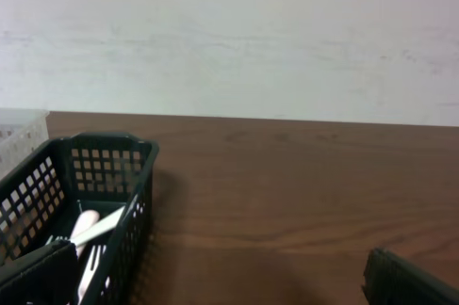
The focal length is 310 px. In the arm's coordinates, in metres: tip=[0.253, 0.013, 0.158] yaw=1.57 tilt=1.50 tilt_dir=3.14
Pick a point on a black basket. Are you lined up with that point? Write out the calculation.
Black basket: pixel (86, 172)
Where the gripper would land if lowered straight down: below the picture
Offset right in the picture ≈ -0.161 m
Offset up in the picture ≈ 0.241 m
Picture right, in the arm's axes = (cos(yaw), sin(yaw)) = (cos(1.57), sin(1.57)) = (0.001, 1.000)
Picture up, in the arm's axes = (-sin(yaw), cos(yaw)) = (-1.000, 0.001)
Move = offset right × picture right + offset up × picture up = -0.161 × (0.001, 1.000) + 0.241 × (-1.000, 0.001) = (-0.241, -0.161) m
Goal = tip + move = (0.253, 0.013) + (-0.241, -0.161) = (0.012, -0.148) m
Distance to move = √((-0.241)² + (-0.161)²) = 0.290 m
Lined up (within 0.02 m)? 0.290 ≥ 0.02, so no
